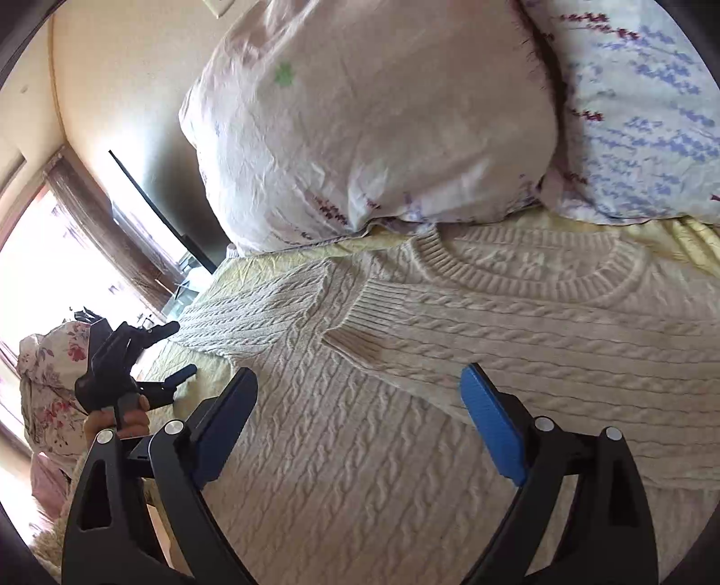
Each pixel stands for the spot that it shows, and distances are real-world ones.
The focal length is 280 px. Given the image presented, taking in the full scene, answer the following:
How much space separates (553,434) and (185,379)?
413 mm

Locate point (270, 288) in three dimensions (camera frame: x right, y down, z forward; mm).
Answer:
(-116, -4, 349)

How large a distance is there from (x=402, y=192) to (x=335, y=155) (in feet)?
0.229

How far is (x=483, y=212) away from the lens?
0.234 meters

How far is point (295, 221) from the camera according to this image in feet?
1.058

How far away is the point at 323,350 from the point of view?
0.243 m

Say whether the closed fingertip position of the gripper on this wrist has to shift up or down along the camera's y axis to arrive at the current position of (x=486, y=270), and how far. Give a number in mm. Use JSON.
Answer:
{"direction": "up", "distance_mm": 54}

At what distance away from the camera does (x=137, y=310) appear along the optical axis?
2.366m

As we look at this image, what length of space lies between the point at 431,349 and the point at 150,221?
296.4 centimetres

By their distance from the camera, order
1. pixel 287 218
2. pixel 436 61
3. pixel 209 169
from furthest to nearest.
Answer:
pixel 209 169
pixel 287 218
pixel 436 61

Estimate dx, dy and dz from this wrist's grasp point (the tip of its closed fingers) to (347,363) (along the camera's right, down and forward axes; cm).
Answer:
(-1.1, 2.2, 9.2)

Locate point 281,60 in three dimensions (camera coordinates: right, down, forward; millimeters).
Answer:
(-66, -197, 167)

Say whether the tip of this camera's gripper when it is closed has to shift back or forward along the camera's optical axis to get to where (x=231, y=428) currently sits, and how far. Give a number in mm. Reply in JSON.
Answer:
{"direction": "back", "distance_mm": 44}

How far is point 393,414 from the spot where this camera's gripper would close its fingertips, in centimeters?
6.6

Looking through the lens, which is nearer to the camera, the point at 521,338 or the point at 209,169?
the point at 521,338

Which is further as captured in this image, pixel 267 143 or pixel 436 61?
pixel 267 143

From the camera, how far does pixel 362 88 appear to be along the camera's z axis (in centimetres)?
17.3

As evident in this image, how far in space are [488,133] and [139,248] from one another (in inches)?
119.06

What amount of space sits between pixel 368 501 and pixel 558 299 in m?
0.185

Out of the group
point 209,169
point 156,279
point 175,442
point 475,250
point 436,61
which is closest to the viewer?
point 175,442

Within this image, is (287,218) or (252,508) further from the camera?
(287,218)

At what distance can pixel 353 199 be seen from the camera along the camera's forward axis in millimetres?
268

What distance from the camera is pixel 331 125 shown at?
0.204 m

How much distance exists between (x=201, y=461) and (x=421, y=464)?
125 millimetres

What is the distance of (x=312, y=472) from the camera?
0.165 meters

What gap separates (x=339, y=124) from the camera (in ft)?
0.663

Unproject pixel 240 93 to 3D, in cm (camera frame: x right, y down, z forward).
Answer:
(-11.7, -19.6, 20.4)
